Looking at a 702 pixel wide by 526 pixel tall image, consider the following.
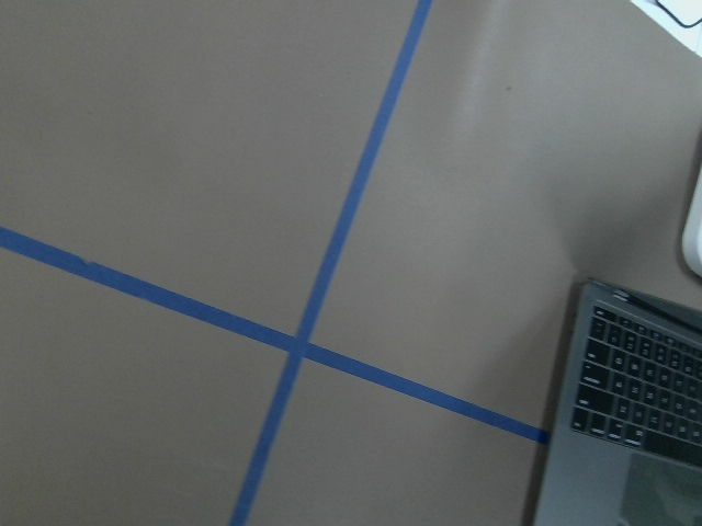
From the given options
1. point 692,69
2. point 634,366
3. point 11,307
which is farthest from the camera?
point 692,69

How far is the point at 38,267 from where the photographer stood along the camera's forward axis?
0.271 m

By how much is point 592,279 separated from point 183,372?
0.321 meters

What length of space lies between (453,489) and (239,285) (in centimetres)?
21.0

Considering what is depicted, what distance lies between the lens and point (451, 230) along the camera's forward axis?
1.225ft

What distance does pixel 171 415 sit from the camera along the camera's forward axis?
11.54 inches

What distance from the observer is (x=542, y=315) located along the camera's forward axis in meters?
0.403

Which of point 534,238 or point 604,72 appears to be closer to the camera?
point 534,238

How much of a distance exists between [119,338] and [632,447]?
0.406m

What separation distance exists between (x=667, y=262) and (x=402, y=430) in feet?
0.986

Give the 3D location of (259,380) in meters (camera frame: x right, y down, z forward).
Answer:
(-0.056, 0.071, 0.314)

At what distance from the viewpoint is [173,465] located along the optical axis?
292 mm

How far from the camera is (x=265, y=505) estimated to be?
0.311m

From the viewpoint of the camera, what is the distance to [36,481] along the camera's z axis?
26.6cm

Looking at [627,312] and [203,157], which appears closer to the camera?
[203,157]

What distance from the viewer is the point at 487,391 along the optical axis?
1.241 ft

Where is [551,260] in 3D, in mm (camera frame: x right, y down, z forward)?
(161, -4, 409)

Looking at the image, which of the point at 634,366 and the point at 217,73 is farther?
the point at 634,366

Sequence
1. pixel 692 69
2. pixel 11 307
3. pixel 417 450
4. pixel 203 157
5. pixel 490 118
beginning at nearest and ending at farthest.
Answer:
pixel 11 307, pixel 203 157, pixel 417 450, pixel 490 118, pixel 692 69

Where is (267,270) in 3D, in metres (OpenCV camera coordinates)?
(-0.053, 0.003, 0.319)

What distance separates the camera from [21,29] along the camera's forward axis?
27.3 cm

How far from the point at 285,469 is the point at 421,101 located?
26.9 cm

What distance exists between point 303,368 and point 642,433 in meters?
0.305
